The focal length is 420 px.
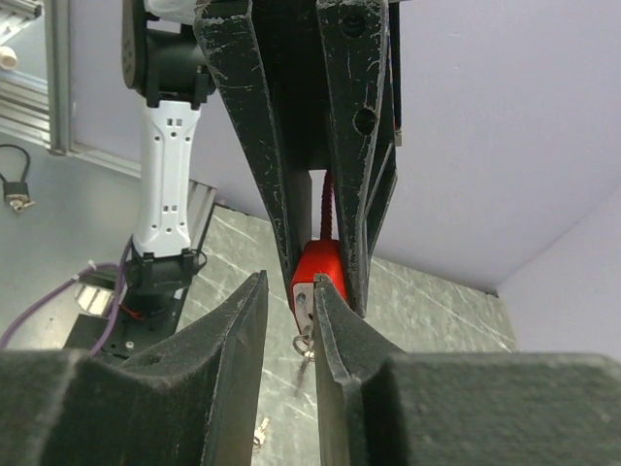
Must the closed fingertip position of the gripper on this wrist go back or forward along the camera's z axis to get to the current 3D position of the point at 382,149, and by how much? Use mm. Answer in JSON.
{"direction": "forward", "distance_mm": 36}

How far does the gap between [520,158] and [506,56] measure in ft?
0.672

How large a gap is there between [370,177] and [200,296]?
0.573 metres

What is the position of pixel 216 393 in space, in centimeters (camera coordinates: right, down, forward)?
(-1.5, 2.6, 6.7)

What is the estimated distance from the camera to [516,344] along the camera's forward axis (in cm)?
92.6

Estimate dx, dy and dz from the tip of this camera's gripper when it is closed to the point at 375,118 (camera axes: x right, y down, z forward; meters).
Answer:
(0.031, -0.059, 0.002)

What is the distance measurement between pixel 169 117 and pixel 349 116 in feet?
1.166

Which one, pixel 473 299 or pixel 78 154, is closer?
pixel 78 154

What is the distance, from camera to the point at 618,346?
721mm

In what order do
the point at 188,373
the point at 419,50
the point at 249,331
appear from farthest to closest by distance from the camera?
the point at 419,50 → the point at 249,331 → the point at 188,373

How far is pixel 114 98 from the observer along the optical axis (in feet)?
2.388

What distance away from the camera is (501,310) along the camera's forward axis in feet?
3.223

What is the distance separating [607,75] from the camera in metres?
0.662

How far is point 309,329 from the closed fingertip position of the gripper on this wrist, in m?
0.025

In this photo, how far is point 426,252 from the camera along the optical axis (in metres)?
0.964

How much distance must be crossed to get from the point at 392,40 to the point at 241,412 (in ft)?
0.461

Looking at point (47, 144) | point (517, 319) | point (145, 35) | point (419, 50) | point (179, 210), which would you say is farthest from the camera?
point (517, 319)

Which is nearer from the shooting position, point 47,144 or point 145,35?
point 145,35

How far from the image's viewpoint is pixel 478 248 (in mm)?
948

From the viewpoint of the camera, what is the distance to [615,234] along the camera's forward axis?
0.788 m

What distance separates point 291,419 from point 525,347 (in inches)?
21.50

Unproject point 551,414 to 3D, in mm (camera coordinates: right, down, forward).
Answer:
(18, 13, 31)

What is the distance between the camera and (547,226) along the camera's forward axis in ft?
2.937

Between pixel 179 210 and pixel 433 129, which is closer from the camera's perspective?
pixel 179 210

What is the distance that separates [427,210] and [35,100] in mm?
827

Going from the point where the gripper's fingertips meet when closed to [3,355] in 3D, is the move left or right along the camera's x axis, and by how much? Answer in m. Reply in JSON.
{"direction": "left", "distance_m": 0.017}

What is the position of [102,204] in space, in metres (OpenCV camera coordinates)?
(-0.366, -0.050, 0.730)
